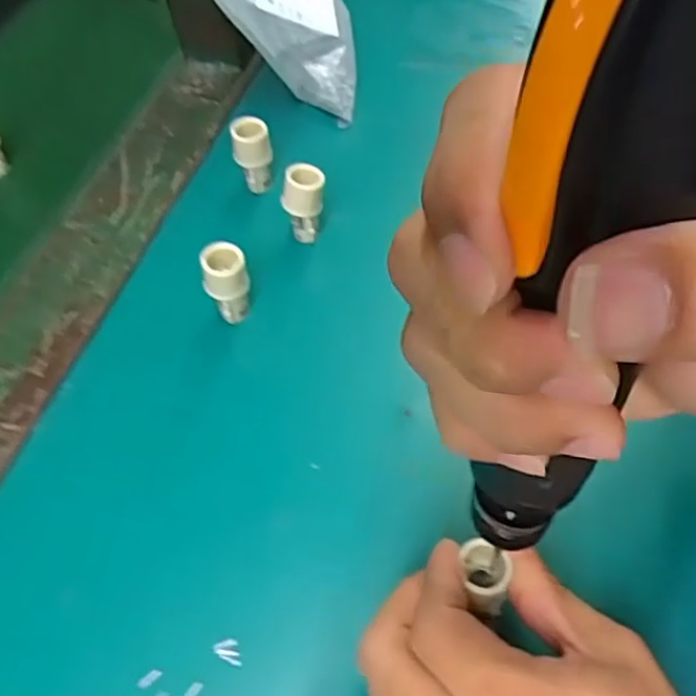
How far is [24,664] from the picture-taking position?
0.925 feet

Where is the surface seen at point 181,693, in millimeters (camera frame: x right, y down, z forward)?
(-59, 123, 274)

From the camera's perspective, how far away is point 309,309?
0.366 m

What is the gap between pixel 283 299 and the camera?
0.369 metres

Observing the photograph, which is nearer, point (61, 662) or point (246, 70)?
point (61, 662)

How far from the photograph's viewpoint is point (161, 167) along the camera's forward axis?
0.423 metres

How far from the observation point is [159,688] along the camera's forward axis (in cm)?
27.6

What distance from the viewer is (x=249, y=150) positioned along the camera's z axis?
38.4cm

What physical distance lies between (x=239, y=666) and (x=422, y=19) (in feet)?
1.353

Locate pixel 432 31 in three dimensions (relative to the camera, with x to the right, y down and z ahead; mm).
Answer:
(57, -215, 477)

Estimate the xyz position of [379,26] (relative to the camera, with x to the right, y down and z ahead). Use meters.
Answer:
(0.022, -0.221, 0.485)

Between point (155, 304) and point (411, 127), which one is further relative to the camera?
point (411, 127)

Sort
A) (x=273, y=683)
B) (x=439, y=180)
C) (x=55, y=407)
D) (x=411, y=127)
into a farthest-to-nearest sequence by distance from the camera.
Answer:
(x=411, y=127), (x=55, y=407), (x=273, y=683), (x=439, y=180)

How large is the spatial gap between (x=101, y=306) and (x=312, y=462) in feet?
0.454

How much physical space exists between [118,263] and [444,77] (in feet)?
0.795

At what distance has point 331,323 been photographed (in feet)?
1.189

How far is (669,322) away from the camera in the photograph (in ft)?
0.348

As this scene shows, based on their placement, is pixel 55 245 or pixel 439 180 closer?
pixel 439 180

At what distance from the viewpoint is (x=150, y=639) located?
11.19 inches

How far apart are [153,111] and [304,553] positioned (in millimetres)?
297

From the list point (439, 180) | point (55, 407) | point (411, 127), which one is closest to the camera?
point (439, 180)

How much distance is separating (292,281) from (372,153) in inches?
4.23
